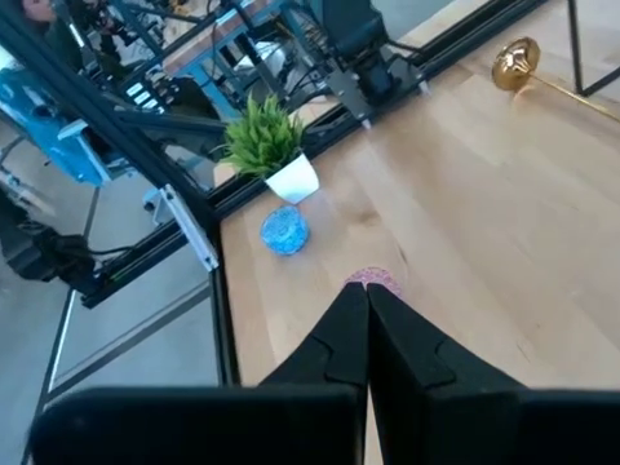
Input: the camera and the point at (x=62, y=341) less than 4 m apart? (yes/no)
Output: yes
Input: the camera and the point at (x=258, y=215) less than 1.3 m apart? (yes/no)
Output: yes
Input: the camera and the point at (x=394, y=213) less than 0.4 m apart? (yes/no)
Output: no
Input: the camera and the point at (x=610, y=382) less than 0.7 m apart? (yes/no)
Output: yes
